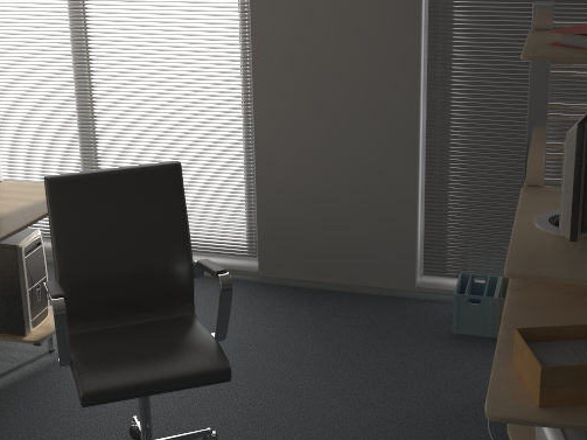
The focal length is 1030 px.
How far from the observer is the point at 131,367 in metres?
3.32

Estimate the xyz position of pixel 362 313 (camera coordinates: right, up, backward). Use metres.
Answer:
(0.32, -0.44, -4.92)

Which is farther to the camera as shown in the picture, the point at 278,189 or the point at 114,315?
the point at 278,189

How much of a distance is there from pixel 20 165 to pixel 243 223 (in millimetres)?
1281

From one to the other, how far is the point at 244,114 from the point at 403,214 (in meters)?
0.92

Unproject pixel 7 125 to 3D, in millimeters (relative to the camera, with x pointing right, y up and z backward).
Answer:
(-1526, 505, -5468)

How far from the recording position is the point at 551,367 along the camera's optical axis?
266 centimetres

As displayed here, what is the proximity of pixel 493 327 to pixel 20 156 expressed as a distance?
262 centimetres

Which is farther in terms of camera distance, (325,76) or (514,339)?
(325,76)

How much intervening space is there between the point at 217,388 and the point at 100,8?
202 centimetres

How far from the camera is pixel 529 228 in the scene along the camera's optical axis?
346 centimetres

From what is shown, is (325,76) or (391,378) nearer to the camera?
(391,378)

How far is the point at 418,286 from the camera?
5.07 meters

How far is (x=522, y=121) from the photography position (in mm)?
4729

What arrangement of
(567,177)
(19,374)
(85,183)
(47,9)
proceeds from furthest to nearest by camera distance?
(47,9), (19,374), (85,183), (567,177)

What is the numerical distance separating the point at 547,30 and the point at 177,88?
220 cm

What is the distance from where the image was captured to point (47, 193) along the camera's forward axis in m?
3.56

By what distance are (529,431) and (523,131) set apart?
1726mm

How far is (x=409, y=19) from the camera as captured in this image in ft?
15.2

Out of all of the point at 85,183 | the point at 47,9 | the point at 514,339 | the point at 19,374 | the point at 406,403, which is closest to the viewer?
the point at 514,339

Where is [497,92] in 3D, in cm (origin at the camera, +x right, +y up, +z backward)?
(93, 58, -471)

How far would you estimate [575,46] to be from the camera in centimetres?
334

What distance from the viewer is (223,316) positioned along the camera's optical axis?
347 cm
